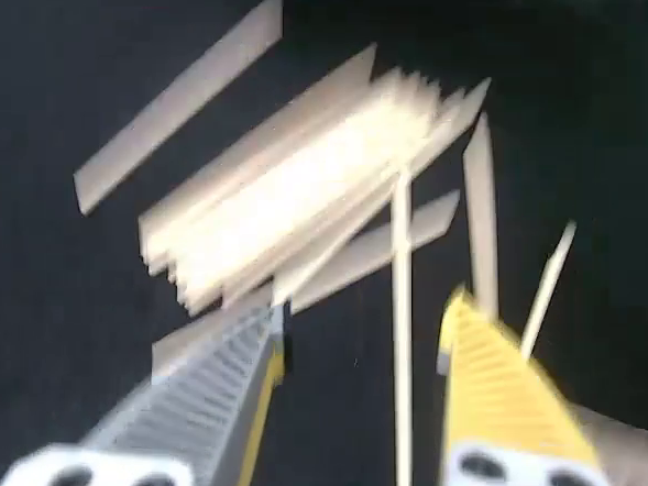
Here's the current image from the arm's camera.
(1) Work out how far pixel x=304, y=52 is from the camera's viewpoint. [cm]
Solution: 40.0
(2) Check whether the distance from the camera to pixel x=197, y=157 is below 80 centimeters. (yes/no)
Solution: Yes
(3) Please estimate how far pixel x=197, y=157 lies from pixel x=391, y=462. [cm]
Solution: 23.9
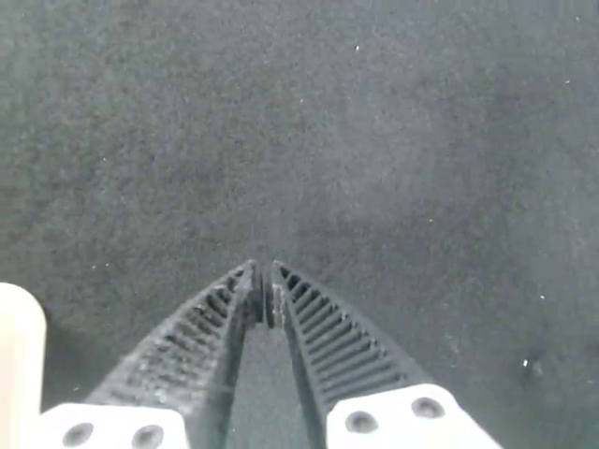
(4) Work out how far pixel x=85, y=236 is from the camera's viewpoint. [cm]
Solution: 17.1
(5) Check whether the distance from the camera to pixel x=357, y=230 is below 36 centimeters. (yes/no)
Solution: Yes
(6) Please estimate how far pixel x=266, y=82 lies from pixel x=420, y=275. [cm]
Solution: 11.3
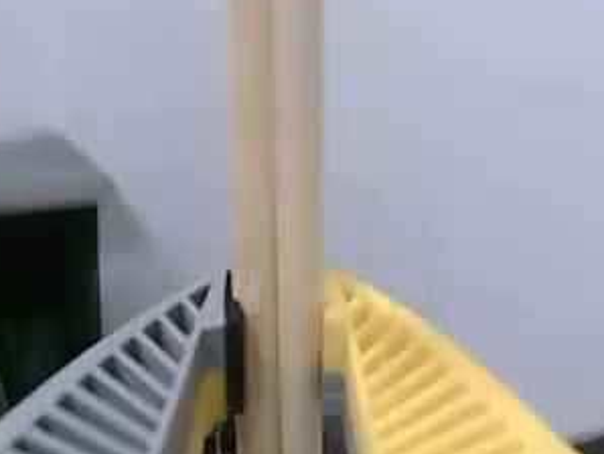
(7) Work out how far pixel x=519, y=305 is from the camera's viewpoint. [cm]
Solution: 101.1
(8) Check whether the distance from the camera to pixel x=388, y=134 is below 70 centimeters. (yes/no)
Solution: No
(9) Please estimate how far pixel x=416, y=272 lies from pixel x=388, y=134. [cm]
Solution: 17.7
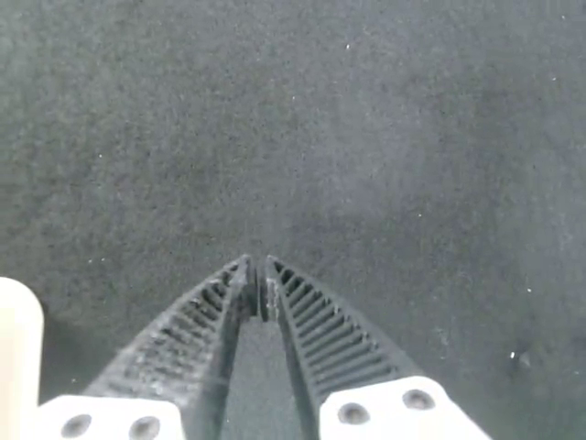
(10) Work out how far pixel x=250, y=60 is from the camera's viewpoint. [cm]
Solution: 19.6
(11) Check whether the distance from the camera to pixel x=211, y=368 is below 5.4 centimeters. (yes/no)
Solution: No
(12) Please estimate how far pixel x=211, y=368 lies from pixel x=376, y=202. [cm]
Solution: 12.3
